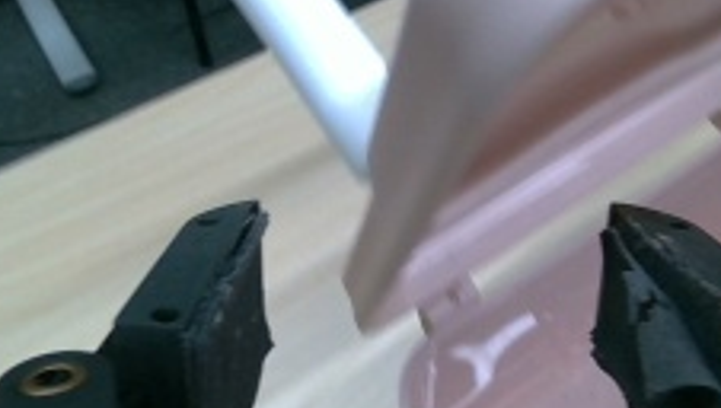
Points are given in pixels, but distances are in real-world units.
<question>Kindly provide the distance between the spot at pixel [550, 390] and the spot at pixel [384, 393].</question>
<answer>80 millimeters</answer>
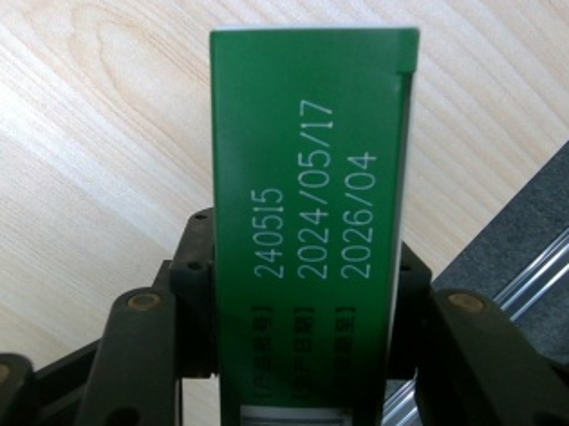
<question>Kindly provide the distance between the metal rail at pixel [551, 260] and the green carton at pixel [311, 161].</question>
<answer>1084 millimeters</answer>
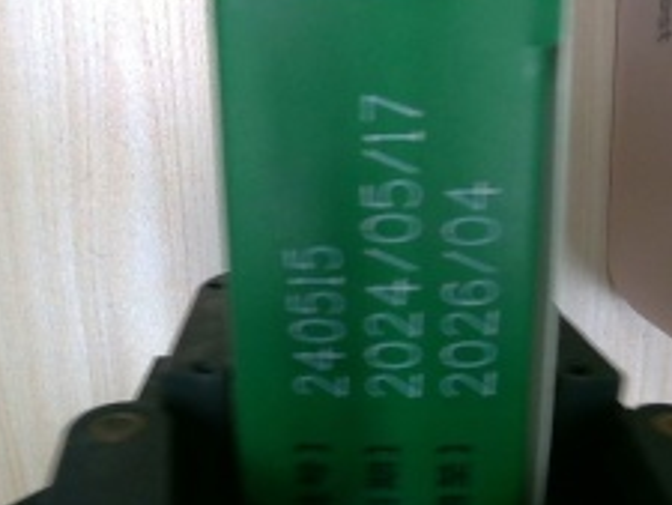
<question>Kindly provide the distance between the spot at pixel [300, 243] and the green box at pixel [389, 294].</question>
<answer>10 millimeters</answer>
